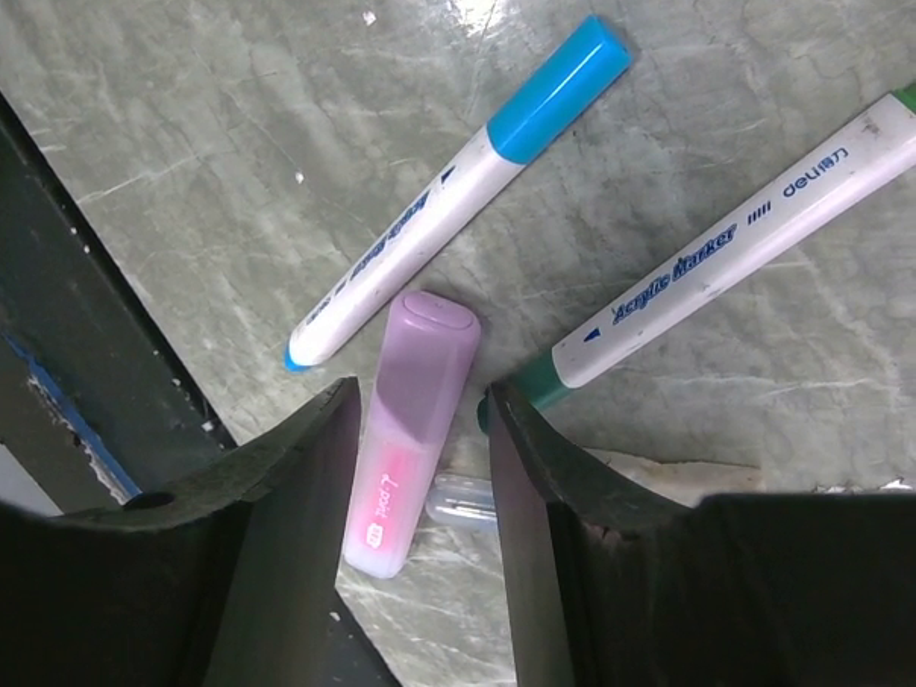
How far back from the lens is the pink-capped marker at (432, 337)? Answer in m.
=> 0.147 metres.
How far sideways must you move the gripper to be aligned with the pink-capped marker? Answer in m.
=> Right by 0.003 metres.
